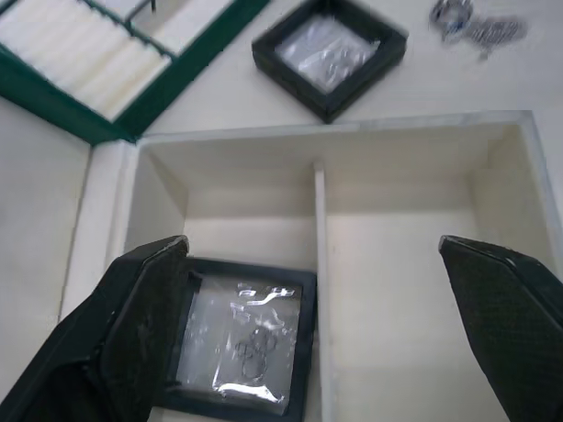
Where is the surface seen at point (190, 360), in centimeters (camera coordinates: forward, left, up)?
(17.3, 4.4, -7.2)

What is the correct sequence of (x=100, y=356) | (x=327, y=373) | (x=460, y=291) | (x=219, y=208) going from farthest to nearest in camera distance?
(x=219, y=208) > (x=327, y=373) > (x=460, y=291) > (x=100, y=356)

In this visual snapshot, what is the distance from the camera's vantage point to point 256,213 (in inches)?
7.66

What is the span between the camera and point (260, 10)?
0.259 meters

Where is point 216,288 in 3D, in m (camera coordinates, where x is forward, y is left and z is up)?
(0.181, 0.033, -0.039)

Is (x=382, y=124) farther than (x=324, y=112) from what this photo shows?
No

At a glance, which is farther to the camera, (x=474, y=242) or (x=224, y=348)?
(x=224, y=348)

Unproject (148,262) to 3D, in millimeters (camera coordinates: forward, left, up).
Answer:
(74, 27, -11)

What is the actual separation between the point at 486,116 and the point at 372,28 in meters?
0.110

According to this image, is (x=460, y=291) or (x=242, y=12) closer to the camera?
(x=460, y=291)

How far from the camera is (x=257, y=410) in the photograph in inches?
6.01

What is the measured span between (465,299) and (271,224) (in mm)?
117

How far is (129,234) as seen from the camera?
0.505 feet

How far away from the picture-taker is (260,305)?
17.4 centimetres

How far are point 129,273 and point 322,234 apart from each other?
102mm

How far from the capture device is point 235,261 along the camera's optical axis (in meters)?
0.174

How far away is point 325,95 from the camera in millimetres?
206

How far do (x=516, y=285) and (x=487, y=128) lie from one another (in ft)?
0.324

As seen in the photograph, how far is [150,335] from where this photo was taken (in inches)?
2.78

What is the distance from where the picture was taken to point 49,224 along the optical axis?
0.163 meters

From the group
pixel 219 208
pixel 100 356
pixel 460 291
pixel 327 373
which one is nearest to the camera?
pixel 100 356

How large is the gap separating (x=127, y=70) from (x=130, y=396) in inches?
9.02
